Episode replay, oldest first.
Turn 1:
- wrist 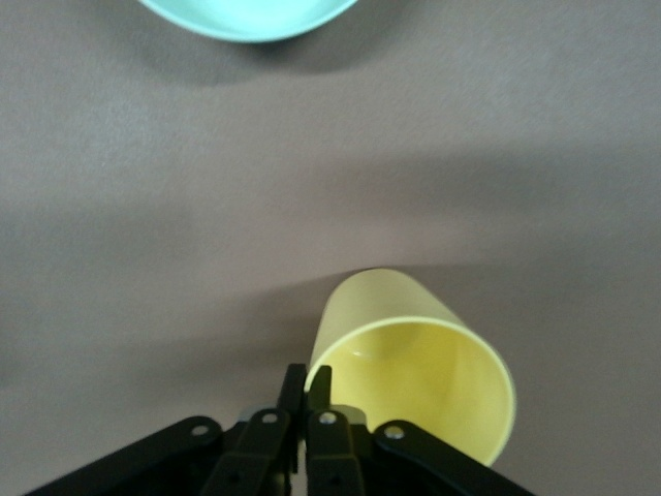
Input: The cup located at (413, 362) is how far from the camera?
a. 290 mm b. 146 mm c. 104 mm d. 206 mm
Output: d
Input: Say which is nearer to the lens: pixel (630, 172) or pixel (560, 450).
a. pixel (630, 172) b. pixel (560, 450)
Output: a
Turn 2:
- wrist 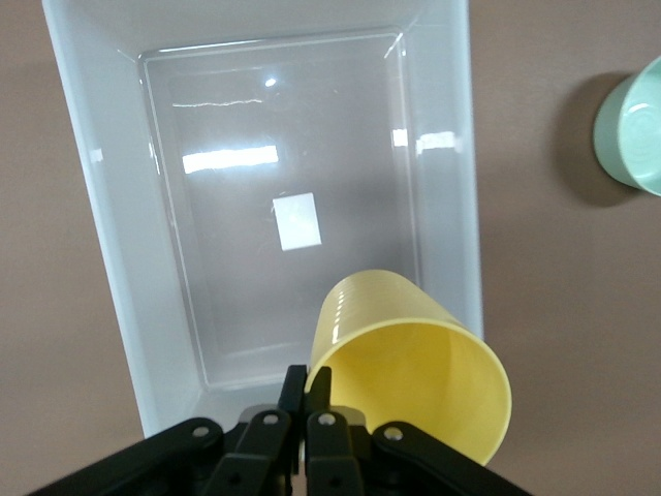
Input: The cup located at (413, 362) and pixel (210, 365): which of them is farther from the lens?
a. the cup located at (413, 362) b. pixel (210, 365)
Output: b
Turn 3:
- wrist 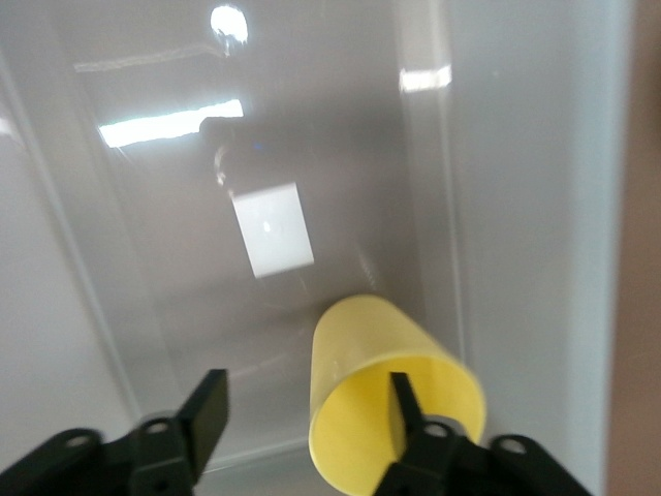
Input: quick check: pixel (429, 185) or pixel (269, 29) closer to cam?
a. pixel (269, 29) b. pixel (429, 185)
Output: a
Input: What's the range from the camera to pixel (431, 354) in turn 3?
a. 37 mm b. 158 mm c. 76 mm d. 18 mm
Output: b
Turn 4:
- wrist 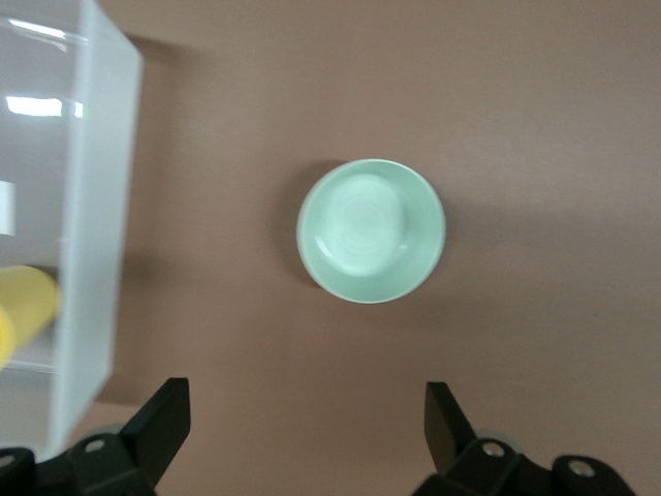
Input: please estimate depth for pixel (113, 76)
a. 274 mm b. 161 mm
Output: a
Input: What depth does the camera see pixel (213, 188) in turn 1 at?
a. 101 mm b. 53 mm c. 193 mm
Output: c
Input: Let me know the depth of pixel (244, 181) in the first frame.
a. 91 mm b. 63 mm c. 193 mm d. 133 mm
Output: c
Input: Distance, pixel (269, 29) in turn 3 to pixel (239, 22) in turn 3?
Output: 14 mm.
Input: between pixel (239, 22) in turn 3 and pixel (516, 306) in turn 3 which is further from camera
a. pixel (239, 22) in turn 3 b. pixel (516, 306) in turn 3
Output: b
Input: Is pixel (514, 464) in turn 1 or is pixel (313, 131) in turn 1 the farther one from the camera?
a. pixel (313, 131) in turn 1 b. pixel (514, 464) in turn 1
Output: b
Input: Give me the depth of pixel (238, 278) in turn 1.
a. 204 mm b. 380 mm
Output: a
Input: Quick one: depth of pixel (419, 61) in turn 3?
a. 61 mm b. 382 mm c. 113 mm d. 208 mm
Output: d
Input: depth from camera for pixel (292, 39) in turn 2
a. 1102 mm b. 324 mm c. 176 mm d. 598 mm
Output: b
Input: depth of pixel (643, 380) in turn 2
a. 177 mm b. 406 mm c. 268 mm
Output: b
